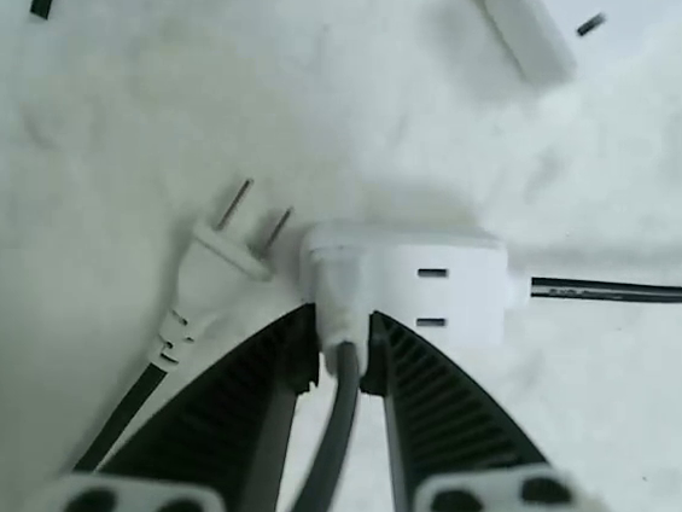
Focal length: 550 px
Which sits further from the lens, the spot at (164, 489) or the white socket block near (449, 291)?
the white socket block near (449, 291)
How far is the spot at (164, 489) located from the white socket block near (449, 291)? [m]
~0.086 metres
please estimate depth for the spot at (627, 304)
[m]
~0.151 metres
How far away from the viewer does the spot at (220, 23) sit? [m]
~0.142 metres
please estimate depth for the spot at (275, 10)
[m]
~0.141 metres
